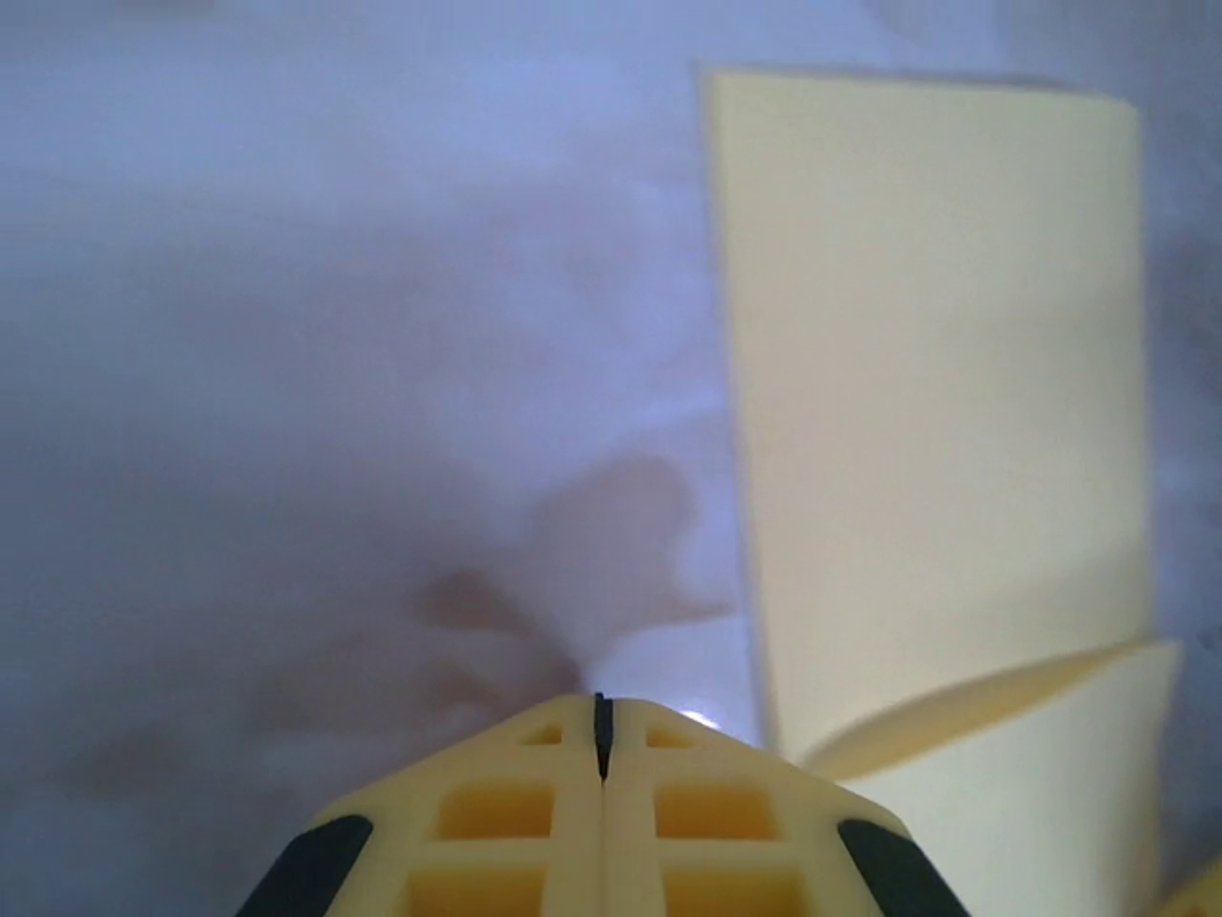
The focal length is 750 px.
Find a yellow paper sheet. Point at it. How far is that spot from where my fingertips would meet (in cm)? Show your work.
Where the fingertips would meet: at (604, 739), depth: about 9.4 cm
Yellow paper sheet: at (930, 243), depth: about 12.5 cm
Ahead = object depth - fingertip depth = 12.5 - 9.4 = 3.1 cm
Right of the fingertips: about 5.5 cm
Down from the fingertips: about -7.1 cm
Distance = sqrt(ahead^2 + right^2 + down^2) = sqrt(3.1^2 + 5.5^2 + (-7.1)^2) = 9.5 cm
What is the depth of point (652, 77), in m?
0.100
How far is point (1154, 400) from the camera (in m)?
0.156
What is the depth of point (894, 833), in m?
0.062
